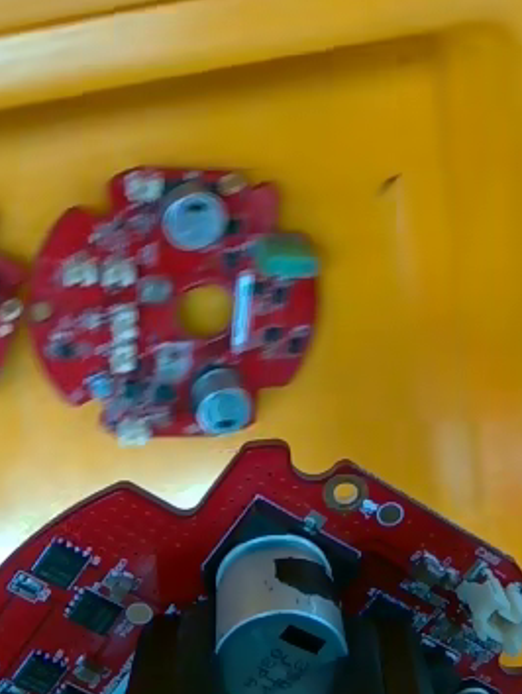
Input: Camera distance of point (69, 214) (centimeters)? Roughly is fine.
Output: 23 cm
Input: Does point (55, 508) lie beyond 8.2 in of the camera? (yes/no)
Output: yes
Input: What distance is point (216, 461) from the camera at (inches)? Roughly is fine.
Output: 11 in
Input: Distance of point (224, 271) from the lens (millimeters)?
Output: 241 mm
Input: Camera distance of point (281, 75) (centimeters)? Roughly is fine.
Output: 22 cm
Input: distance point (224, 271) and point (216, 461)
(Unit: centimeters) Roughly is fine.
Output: 7 cm
